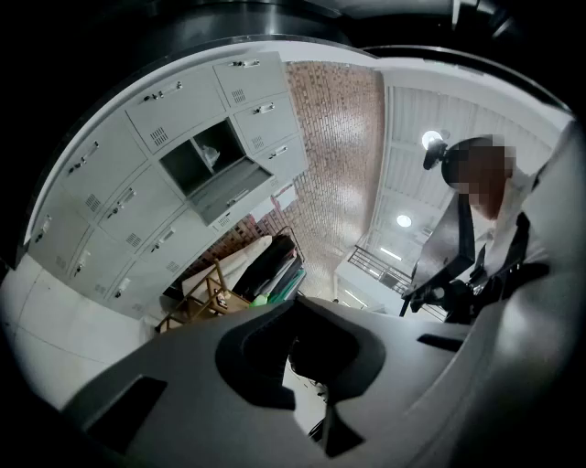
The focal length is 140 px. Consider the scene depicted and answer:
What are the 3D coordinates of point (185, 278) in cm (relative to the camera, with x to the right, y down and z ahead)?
(-111.3, 46.7, 116.7)

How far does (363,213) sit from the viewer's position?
4067 mm

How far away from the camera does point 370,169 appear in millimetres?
3010

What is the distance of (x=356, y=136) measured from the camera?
2.044 m

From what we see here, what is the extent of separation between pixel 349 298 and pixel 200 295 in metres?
5.284

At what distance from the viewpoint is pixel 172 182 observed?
0.535 m

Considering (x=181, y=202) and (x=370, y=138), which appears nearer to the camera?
(x=181, y=202)

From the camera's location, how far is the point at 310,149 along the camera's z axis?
1.551 meters

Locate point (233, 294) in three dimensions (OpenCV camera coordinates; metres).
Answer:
(-0.493, 0.509, 1.027)

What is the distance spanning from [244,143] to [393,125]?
4.140 meters

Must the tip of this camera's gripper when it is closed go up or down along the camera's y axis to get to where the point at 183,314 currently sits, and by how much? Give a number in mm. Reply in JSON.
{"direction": "down", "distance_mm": 645}

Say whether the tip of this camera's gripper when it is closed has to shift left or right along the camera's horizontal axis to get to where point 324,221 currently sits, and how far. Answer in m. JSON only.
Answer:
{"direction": "right", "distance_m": 0.569}

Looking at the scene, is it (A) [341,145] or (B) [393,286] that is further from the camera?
(B) [393,286]

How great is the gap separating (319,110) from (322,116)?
101mm

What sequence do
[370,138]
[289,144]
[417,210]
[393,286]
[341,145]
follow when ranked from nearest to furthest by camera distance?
[289,144] < [341,145] < [370,138] < [417,210] < [393,286]

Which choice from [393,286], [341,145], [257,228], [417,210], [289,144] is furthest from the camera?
[393,286]

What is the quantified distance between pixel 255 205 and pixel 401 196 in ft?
15.798

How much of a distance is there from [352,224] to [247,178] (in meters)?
3.606

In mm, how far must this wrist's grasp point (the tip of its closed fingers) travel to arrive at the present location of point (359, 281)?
4823

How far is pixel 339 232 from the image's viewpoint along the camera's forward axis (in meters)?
3.306

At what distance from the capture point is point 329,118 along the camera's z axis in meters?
1.479

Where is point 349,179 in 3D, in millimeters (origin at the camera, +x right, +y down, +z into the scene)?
(1085, -1052, 2513)

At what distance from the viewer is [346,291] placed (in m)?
4.842

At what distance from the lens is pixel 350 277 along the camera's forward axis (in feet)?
14.154

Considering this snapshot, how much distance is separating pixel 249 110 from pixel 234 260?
116.7 centimetres

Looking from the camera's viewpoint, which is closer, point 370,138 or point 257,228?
point 257,228

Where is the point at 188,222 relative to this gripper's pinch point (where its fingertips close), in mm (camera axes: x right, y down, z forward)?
(-614, -113, 569)
